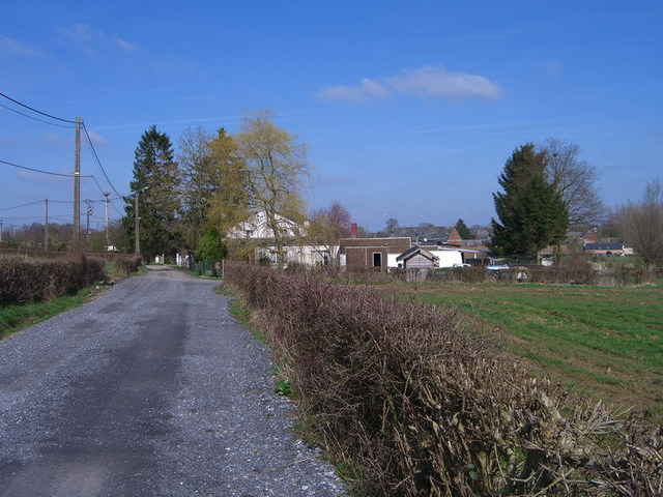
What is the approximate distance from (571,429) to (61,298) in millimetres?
23981

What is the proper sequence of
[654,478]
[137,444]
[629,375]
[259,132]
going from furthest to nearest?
[259,132] > [629,375] > [137,444] > [654,478]

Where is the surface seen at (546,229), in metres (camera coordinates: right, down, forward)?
(20.79, -1.85, 59.66)

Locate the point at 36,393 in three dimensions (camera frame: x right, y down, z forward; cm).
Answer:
(-429, 212, 898)

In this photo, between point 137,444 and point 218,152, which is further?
point 218,152

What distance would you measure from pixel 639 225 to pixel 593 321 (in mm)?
51430

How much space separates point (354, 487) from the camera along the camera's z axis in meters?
5.28

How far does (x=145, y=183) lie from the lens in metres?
75.4

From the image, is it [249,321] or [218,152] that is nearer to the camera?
[249,321]

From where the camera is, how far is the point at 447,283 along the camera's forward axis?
44344mm

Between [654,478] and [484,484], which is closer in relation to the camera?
[654,478]

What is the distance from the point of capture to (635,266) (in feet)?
177

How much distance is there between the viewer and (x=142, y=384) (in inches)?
382

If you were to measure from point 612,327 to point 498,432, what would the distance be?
1785 centimetres

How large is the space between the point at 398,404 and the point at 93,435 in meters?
4.10

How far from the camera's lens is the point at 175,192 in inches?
2454

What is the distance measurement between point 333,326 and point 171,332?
33.4 ft

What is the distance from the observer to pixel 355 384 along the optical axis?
5.66 metres

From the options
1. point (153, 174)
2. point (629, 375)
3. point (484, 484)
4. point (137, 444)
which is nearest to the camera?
point (484, 484)

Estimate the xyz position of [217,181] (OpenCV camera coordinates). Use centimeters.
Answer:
(-1075, -627, 5791)

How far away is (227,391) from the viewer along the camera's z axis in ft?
30.7

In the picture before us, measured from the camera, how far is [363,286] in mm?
8305

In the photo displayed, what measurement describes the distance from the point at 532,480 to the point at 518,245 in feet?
208
